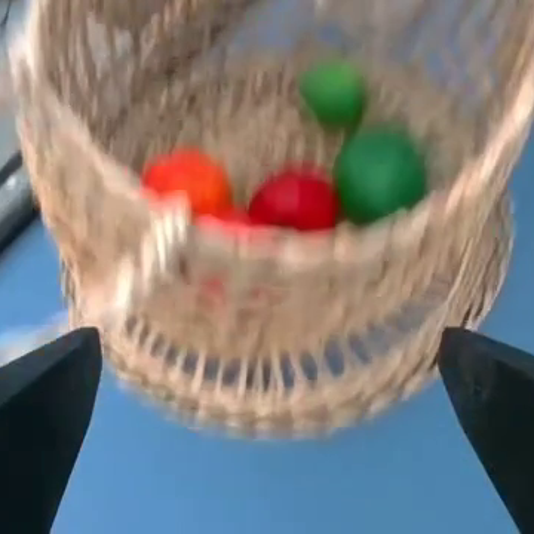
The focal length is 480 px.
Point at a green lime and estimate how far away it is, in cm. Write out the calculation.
Location: (333, 88)
Opposite edges: (333, 61), (333, 126)
Size in the image = 126 - 61 = 65 px
Actual size ≈ 5.4 cm
Distance = focal length × actual size / size in the image = 480 × 5.4 / 65 = 39.9 cm
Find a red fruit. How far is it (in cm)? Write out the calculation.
Location: (292, 202)
Opposite edges: (256, 193), (337, 203)
Size in the image = √((337 - 256)² + (203 - 193)²) = 82 px
Actual size ≈ 5.8 cm
Distance = focal length × actual size / size in the image = 480 × 5.8 / 82 = 34.0 cm
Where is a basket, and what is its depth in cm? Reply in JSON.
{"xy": [270, 325], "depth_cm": 24.4}
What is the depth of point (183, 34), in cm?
43.6
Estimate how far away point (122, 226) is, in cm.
22.3
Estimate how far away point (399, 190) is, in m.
0.329
